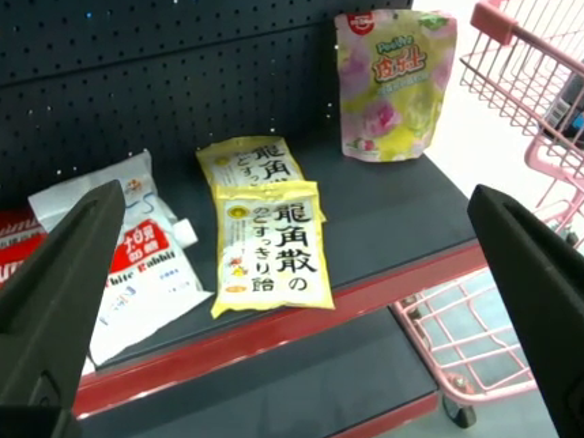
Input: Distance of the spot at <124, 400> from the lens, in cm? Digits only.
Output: 45.9
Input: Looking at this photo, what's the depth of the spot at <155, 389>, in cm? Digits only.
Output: 47.1
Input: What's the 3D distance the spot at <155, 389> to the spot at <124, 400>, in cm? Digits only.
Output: 3.3
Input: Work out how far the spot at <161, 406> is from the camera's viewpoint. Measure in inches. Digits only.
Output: 31.4
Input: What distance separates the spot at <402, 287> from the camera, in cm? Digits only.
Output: 55.8
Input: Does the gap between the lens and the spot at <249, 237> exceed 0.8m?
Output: no
